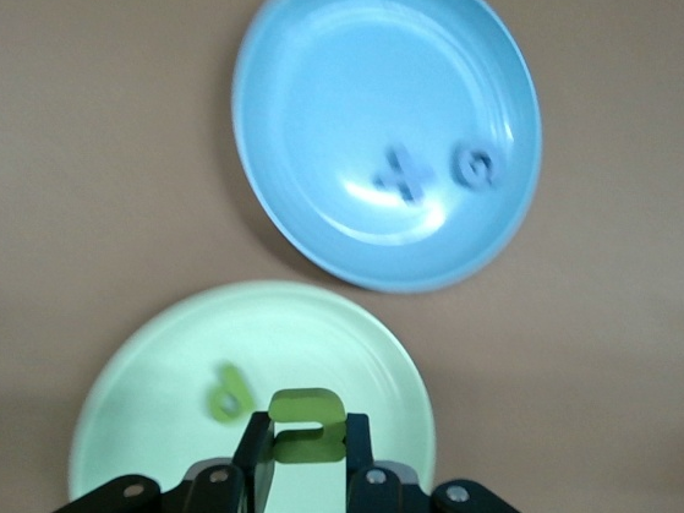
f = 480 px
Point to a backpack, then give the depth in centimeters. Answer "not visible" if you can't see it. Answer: not visible
